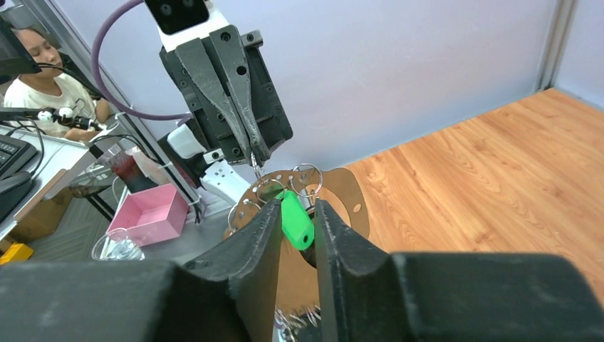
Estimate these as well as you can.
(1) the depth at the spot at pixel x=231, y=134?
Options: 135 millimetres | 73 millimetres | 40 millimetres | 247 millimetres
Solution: 247 millimetres
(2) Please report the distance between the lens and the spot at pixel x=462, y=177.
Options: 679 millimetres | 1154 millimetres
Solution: 679 millimetres
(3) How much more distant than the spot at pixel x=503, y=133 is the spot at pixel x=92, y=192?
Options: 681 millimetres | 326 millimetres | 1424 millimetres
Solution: 681 millimetres
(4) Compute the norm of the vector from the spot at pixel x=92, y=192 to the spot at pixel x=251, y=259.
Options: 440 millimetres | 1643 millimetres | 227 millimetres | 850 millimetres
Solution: 1643 millimetres
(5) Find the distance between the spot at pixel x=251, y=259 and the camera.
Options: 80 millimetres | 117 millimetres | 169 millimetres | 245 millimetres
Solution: 80 millimetres
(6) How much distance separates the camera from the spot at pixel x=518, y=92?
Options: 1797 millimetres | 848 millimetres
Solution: 848 millimetres
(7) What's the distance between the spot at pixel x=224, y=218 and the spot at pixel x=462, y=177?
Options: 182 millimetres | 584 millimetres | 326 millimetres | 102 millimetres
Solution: 584 millimetres
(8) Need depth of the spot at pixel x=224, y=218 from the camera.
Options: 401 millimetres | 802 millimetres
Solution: 802 millimetres
